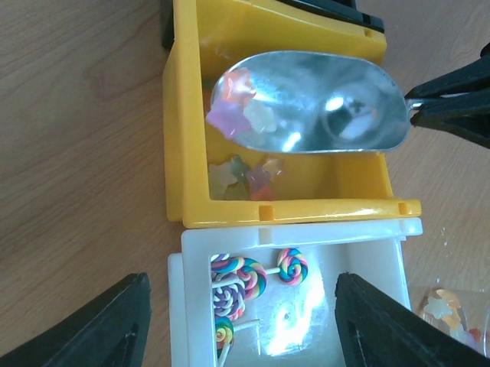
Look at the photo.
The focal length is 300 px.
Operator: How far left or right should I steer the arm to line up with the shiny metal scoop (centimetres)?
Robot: 4.8 cm to the right
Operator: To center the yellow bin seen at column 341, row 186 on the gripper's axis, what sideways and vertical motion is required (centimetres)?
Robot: 8.0 cm to the right / 3.3 cm down
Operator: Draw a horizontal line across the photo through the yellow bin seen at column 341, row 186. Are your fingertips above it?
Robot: no
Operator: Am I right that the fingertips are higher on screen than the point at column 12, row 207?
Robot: no
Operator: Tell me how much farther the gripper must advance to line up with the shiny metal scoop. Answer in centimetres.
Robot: 9.5 cm
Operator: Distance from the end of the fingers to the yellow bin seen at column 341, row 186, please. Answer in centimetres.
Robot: 17.4 cm
